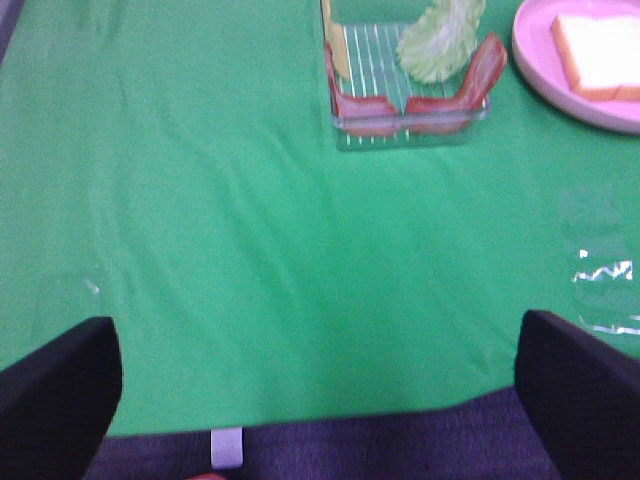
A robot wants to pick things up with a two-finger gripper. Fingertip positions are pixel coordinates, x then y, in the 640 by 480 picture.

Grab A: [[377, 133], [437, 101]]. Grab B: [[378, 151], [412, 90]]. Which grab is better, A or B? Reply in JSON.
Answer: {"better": "B", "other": "too_narrow"}

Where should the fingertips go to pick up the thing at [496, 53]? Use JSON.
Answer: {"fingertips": [[404, 146], [411, 89]]}

